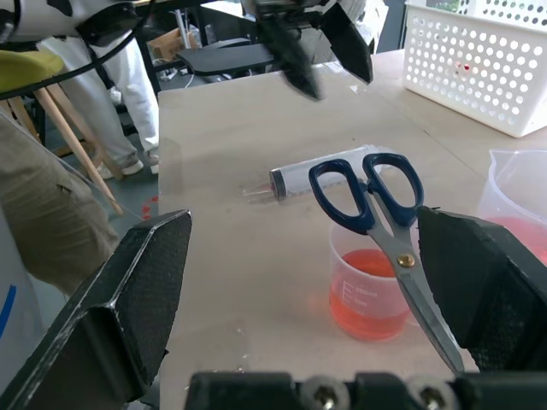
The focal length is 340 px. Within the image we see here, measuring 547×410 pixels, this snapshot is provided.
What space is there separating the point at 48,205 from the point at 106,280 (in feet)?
2.27

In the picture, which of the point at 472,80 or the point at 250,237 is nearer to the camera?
the point at 250,237

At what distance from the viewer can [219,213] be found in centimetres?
40.0

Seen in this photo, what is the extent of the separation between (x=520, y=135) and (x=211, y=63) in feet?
3.12

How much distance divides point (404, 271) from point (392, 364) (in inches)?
4.21

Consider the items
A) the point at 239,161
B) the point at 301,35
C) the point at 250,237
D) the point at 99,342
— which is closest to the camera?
the point at 99,342

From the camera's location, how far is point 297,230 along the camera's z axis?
0.37 metres

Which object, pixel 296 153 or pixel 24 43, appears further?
pixel 296 153

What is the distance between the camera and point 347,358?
0.864 feet

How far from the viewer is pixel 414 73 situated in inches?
23.01

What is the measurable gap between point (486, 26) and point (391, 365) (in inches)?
17.90

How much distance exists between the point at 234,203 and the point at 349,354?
8.50 inches

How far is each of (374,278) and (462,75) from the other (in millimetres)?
456

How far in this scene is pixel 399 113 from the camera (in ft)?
1.80

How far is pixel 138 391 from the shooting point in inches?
2.67

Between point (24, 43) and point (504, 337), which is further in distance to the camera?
point (24, 43)

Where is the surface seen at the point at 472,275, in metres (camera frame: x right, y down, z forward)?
(0.047, 0.017, 0.074)

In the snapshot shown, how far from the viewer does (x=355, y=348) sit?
0.27 meters

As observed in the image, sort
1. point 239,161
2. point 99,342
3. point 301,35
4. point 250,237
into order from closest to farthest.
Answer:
point 99,342, point 301,35, point 250,237, point 239,161

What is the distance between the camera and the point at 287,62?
10.91 inches

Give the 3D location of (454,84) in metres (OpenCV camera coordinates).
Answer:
(0.306, -0.186, 0.530)

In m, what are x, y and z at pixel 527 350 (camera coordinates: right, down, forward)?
(0.049, 0.028, 0.061)

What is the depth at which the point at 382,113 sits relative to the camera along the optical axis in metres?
0.55
